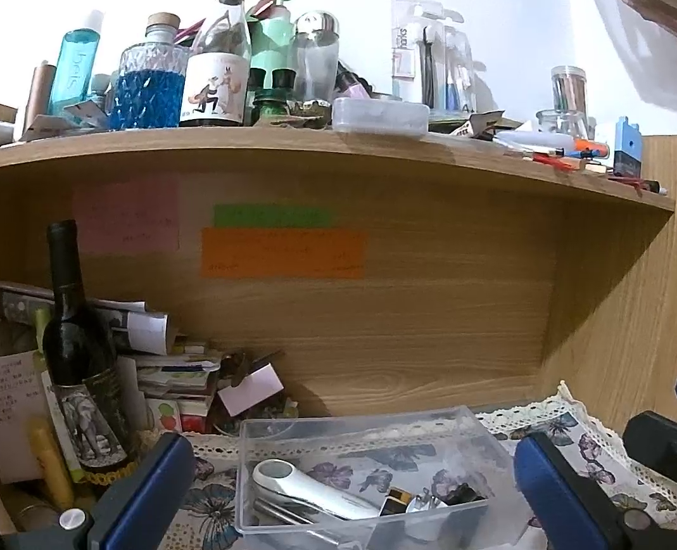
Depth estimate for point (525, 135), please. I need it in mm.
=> Approximately 339 millimeters.
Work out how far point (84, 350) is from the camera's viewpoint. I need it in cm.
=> The camera is 27.7 centimeters from point (84, 350).
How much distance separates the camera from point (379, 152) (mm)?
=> It's roughly 263 millimeters from the lens.
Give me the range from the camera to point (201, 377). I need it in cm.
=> 37.2 centimeters.
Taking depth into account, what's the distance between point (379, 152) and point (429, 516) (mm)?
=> That's roughly 274 millimeters.
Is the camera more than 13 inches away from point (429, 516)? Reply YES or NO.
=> NO
